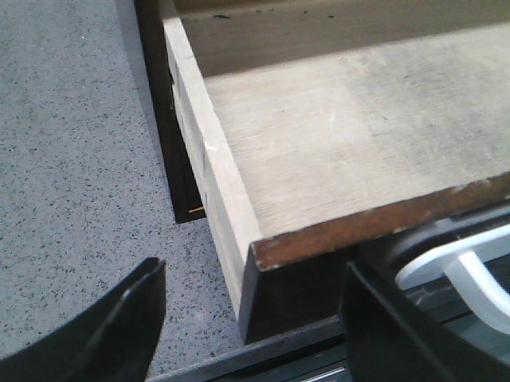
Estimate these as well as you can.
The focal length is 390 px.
**Question:** Along the approach direction, how far is the drawer located at <335, 143> past the fingertips (millimeters)?
**Answer:** 131 millimeters

**Question:** how far left-right is the white handle located at <470, 271> relative to the hand
Use millimeters.
**Answer:** 74 millimeters to the right

**Question:** Lining up with the drawer located at <335, 143> — what's the left/right and up/down move for the gripper (millimeters)?
**Answer:** 50 millimeters to the right, then 6 millimeters up

**Question:** Find the depth of the white handle located at <470, 271>. Use millimeters.
**Answer:** 135 millimeters

